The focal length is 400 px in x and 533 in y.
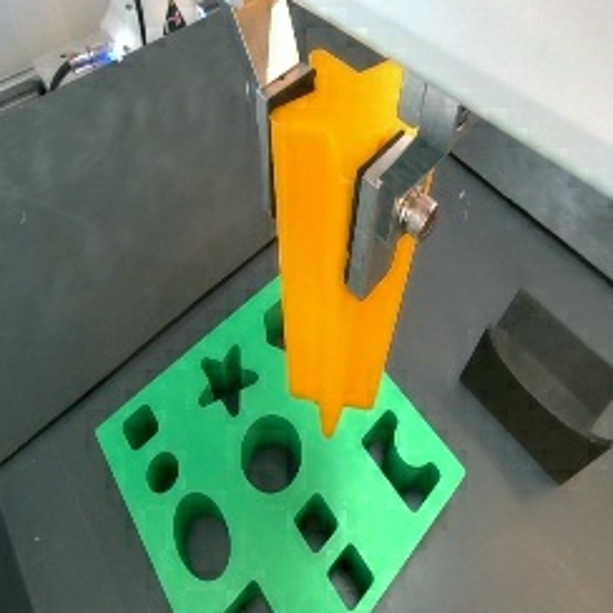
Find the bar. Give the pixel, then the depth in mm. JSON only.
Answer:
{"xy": [224, 380], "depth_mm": 393}

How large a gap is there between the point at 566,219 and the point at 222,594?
53.3cm

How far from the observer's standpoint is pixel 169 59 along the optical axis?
0.425 m

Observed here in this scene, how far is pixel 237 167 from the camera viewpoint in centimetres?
47.3

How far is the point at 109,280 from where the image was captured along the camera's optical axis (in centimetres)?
40.6

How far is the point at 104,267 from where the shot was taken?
0.403 m

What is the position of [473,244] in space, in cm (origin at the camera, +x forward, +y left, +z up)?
(52.3, -22.1, 6.1)

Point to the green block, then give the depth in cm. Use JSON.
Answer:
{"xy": [174, 503], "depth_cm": 31.4}

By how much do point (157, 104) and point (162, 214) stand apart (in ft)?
0.291

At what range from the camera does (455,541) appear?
0.356m

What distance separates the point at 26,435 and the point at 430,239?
0.491m

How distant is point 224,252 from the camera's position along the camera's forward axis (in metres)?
0.471

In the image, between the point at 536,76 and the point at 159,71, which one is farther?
the point at 159,71

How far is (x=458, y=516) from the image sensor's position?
0.365 metres

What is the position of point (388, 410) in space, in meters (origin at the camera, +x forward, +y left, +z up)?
(0.359, -0.074, -0.071)

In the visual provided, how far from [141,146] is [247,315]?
178 mm

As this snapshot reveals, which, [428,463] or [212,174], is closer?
[428,463]

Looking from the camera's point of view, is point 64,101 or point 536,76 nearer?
point 536,76

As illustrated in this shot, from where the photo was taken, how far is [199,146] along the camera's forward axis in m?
0.448
